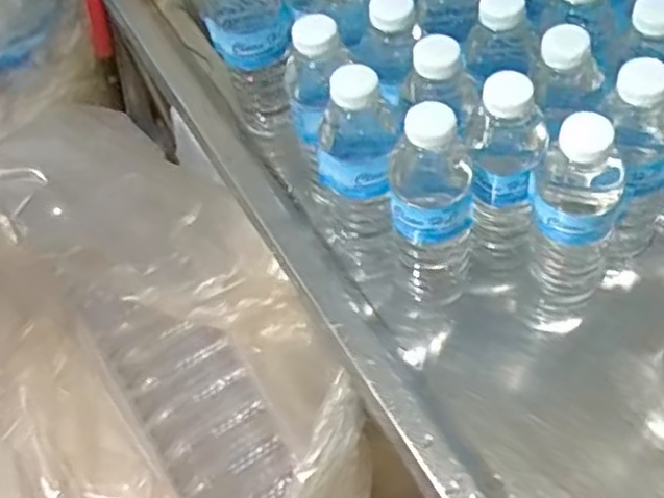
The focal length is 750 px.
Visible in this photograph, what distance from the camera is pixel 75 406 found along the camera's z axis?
94.0 centimetres

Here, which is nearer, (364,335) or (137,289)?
(364,335)

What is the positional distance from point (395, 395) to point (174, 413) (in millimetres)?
630

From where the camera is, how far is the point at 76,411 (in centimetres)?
94.6

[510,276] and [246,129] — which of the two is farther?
[246,129]

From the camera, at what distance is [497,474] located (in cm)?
49.8

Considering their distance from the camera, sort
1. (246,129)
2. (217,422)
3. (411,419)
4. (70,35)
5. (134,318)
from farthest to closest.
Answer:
(70,35), (134,318), (217,422), (246,129), (411,419)

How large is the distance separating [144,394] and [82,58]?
0.633 meters

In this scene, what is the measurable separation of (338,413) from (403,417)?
8.86 inches

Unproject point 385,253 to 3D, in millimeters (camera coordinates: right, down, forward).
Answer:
(43, 4, 600)

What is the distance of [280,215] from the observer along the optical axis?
64.6 centimetres

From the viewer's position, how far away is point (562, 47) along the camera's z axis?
48.2 cm

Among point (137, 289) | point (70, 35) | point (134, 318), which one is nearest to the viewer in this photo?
point (137, 289)

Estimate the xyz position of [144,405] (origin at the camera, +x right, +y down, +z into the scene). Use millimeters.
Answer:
(-267, 225, 1111)

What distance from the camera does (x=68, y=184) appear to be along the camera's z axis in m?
0.975

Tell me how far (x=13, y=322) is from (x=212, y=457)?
307mm

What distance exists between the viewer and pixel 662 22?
0.475 meters

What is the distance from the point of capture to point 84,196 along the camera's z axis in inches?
39.25

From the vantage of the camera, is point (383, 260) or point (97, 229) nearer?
point (383, 260)

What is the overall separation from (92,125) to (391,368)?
569 millimetres

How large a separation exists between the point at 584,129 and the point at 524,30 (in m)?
0.136

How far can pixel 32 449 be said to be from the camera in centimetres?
95.0

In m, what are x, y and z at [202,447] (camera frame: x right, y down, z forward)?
(-0.174, 0.269, 1.044)
